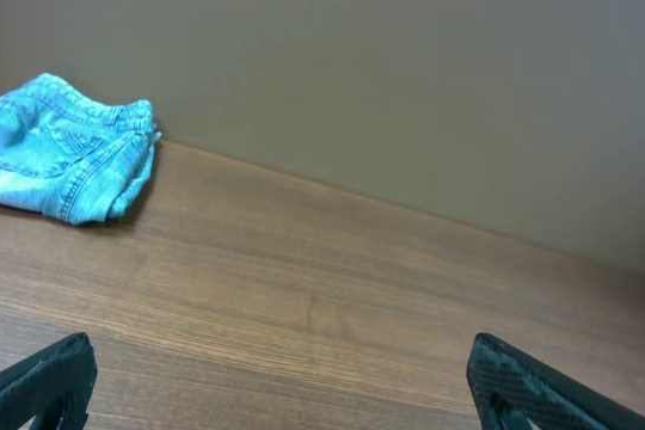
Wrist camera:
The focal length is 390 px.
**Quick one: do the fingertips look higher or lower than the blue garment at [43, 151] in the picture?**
The fingertips are lower in the picture.

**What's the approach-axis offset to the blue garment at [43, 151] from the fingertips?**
Looking down the gripper's axis, the fingertips are behind the blue garment by 13 inches.

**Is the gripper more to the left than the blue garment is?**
No

